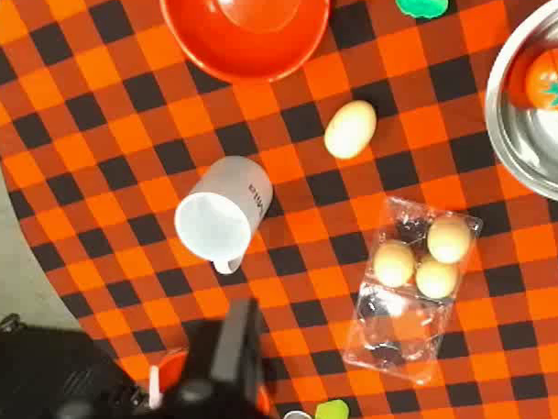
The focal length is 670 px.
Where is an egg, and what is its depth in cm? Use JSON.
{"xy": [352, 124], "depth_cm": 65.9}
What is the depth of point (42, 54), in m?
0.75
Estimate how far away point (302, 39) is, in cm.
65.0
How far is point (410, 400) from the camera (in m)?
0.90
